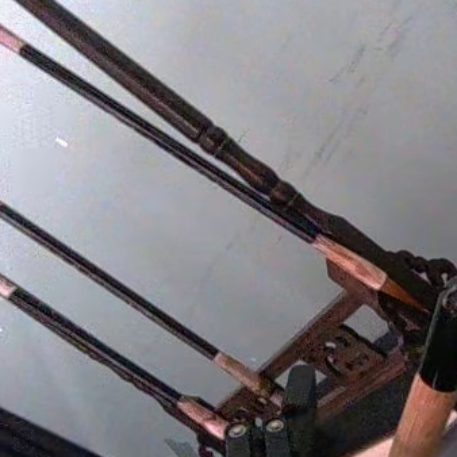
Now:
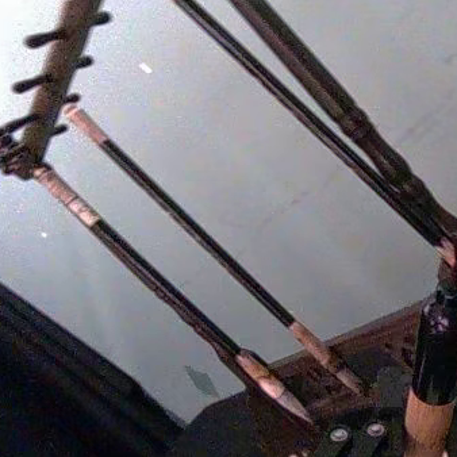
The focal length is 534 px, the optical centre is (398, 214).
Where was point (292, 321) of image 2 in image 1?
[216, 352]
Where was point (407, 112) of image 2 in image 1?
[310, 137]
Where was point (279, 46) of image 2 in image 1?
[126, 81]
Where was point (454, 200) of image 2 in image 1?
[375, 214]
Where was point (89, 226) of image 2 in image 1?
[8, 298]
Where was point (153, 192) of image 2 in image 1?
[55, 249]
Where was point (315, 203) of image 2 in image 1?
[249, 243]
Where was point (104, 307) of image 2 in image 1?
[73, 393]
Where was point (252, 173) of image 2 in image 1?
[183, 226]
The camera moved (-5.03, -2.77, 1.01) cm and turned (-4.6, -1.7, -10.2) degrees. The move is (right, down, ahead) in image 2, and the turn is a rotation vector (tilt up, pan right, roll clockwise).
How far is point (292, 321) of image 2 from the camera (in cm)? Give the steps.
Match in image 1: (216, 352)
Lens distortion: small
Without the rotation = (216, 352) rotated by (4.6, 1.7, 10.2) degrees = (219, 274)
Shift in x = 219 − 292 = -73 px
Pixels from centre = 219 − 398 = -179 px
Depth = (focal length × move right − pixels from centre × move ahead) ÷ shift = (534 × (-5.03) − (-179) × 1.01) ÷ (-73) = (-2686.02 − (-180.79)) ÷ (-73) = -2505.23 ÷ (-73) = 34.3 cm
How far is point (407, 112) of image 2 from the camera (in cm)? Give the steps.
Match in image 1: (310, 137)
Lens distortion: small
Without the rotation = (310, 137) rotated by (4.6, 1.7, 10.2) degrees = (344, 80)
Shift in x = 344 − 407 = -63 px
Pixels from centre = 344 − 398 = -54 px
Depth = (focal length × move right − pixels from centre × move ahead) ÷ shift = (534 × (-5.03) − (-54) × 1.01) ÷ (-63) = (-2686.02 − (-54.54)) ÷ (-63) = -2631.48 ÷ (-63) = 41.8 cm
